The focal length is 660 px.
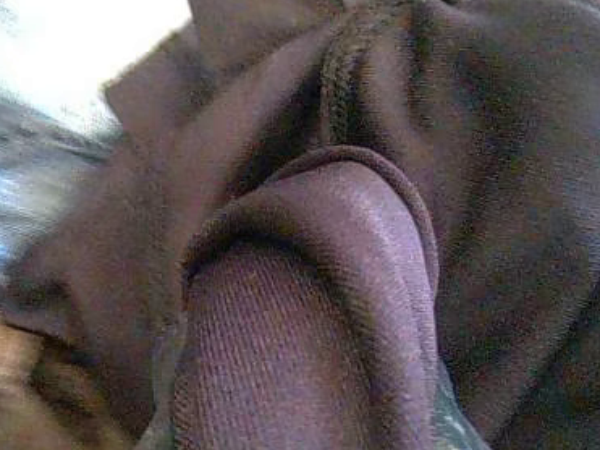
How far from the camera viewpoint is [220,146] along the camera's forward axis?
0.309 feet

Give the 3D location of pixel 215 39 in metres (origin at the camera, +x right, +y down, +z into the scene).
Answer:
(-0.015, -0.033, 0.122)

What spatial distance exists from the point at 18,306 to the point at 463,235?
0.079m

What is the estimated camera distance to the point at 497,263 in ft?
0.287

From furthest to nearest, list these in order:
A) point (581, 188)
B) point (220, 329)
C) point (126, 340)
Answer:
point (126, 340)
point (581, 188)
point (220, 329)

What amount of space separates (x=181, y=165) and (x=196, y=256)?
0.037 m

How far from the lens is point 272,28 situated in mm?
119

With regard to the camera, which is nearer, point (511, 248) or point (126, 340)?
point (511, 248)

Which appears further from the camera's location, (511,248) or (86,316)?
(86,316)

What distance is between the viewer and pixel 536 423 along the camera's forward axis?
9.5cm

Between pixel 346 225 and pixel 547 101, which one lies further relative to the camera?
pixel 547 101

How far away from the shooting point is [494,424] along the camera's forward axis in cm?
8.9

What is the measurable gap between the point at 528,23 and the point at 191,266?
5.9 centimetres

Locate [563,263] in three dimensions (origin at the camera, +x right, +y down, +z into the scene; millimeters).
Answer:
(33, 5, 87)

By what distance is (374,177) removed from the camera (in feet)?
0.231

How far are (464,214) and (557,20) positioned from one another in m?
0.028

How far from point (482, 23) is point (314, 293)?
57 millimetres

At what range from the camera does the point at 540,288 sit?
88mm

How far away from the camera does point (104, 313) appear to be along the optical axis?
11.1cm

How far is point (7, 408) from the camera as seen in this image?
110 mm

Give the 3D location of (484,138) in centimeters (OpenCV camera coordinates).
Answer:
(2.4, -1.1, 9.1)

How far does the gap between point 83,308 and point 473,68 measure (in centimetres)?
7.2

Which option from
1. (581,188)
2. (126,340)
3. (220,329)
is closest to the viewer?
(220,329)
